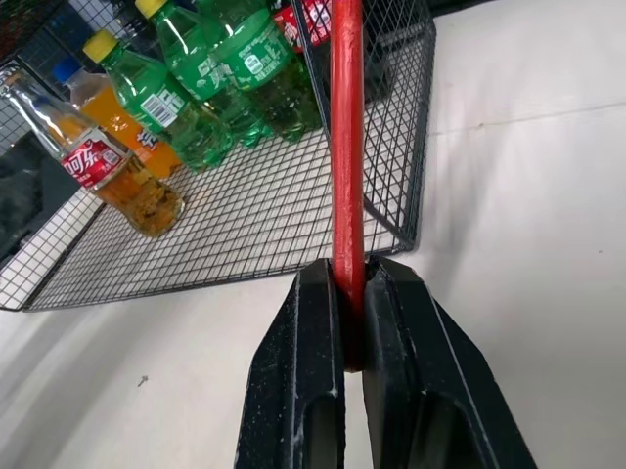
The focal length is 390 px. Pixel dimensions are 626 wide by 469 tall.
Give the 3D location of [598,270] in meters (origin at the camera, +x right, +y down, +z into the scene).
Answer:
(0.113, 0.014, 0.149)

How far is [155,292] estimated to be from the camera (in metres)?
0.310

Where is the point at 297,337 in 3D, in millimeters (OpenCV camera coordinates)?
(-2, 18, 66)

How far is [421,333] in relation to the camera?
0.065 metres

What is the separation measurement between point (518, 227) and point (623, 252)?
4.1 cm

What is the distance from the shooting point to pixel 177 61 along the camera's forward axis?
0.328 m

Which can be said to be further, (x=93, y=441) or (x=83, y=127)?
(x=83, y=127)

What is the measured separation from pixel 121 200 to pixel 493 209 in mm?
306

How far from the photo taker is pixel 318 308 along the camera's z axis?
0.072m

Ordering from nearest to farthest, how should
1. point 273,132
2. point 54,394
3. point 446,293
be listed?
point 446,293
point 54,394
point 273,132

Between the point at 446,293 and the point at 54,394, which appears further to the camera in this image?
the point at 54,394

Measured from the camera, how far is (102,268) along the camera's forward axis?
0.406m

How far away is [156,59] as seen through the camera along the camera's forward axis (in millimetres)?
359

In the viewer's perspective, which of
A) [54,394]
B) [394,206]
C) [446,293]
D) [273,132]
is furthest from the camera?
[273,132]

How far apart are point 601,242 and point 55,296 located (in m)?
0.488

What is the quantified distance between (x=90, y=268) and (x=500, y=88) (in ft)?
1.403

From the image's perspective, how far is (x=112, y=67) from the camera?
34.4 cm

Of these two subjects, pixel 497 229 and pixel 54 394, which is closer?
pixel 497 229

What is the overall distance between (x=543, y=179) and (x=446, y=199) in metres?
0.047

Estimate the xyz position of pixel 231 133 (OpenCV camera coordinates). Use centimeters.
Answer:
(-7.7, -10.0, 38.4)

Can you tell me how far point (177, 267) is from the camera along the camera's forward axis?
12.56 inches

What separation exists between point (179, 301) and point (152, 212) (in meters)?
0.113

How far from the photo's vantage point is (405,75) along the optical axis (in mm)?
306
